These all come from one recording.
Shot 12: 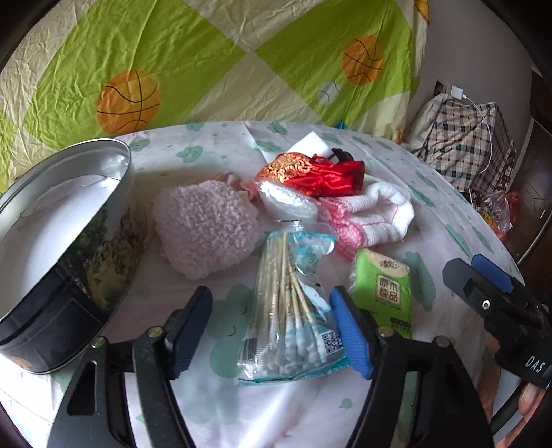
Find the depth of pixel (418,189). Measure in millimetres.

About 318 mm.

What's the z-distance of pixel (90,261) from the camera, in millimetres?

About 89 mm.

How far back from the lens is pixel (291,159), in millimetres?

About 211 mm.

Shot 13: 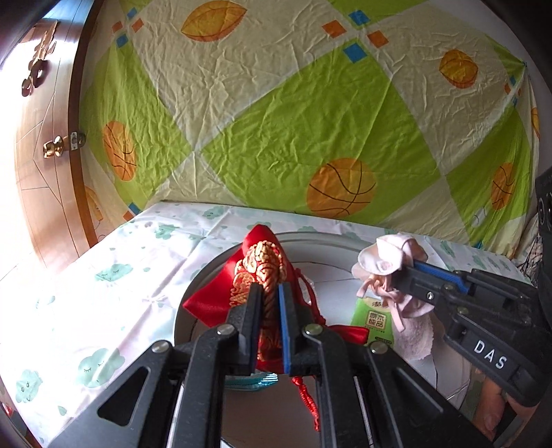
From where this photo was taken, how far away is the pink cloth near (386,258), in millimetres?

About 135 mm.

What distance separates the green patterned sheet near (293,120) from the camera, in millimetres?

About 354 mm.

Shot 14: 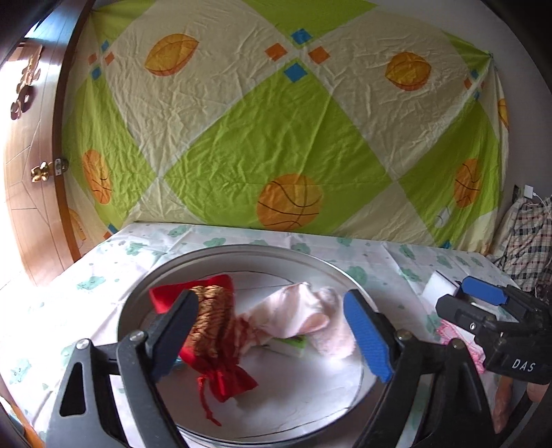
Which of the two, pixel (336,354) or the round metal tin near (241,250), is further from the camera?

The round metal tin near (241,250).

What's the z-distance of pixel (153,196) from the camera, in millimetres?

About 474 mm.

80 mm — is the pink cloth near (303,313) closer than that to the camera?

No.

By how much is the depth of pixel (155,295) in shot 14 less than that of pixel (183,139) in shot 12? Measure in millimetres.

177 mm.

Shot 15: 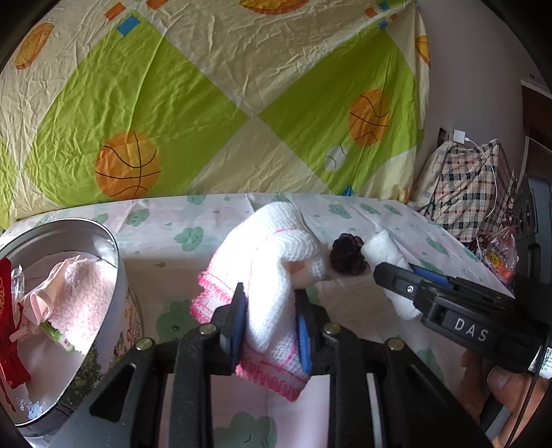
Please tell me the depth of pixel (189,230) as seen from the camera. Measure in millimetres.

About 309 mm.

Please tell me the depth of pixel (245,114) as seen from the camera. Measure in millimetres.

About 348 mm.

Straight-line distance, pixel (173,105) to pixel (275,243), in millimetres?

About 344 mm.

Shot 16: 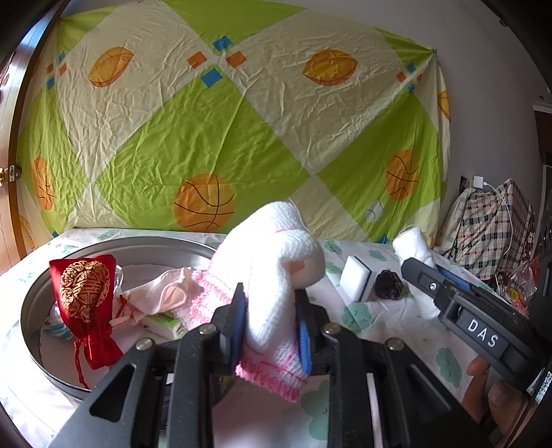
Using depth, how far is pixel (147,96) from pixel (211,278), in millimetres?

About 465 mm.

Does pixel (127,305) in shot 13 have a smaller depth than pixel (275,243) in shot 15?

No.

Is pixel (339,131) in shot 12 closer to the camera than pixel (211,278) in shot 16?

No.

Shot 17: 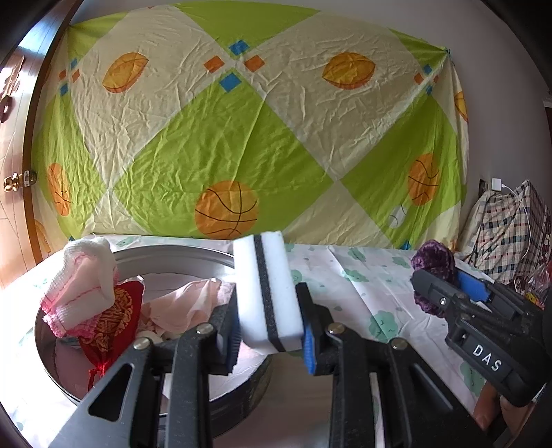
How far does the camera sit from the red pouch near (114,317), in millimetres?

About 141 mm.

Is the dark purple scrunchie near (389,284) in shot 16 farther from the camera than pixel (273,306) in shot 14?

Yes.

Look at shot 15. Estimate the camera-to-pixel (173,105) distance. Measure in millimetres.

About 289 mm.

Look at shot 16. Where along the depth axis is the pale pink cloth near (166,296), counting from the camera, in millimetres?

About 174 mm.

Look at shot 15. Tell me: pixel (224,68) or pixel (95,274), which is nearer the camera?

Pixel (95,274).

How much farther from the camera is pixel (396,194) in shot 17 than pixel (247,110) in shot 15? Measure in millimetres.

155 mm.

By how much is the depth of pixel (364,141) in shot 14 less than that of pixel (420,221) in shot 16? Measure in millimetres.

177 mm.

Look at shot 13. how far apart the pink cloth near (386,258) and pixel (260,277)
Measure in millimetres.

About 91 mm.

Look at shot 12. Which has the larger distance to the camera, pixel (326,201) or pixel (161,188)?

Pixel (161,188).

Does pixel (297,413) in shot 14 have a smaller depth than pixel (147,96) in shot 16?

Yes.

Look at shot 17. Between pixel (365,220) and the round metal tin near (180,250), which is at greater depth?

Pixel (365,220).

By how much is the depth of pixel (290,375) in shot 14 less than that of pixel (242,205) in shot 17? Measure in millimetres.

283 mm.

